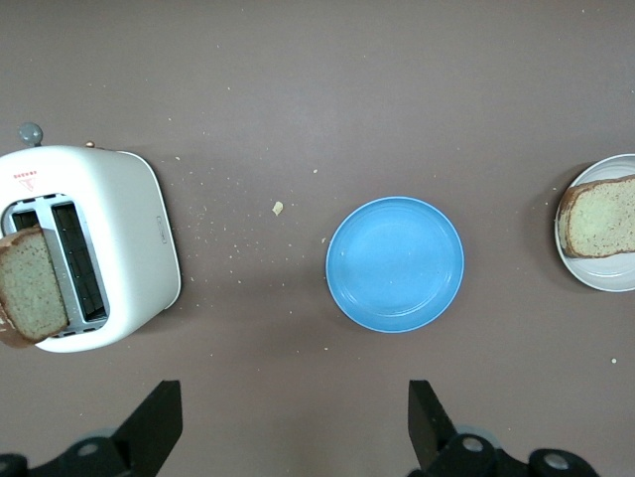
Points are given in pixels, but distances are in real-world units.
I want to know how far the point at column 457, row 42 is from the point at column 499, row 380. About 50.8 cm.
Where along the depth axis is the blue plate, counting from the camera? About 56.6 cm.
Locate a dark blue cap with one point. Not in the image.
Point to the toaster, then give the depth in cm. column 120, row 229, 41.3 cm
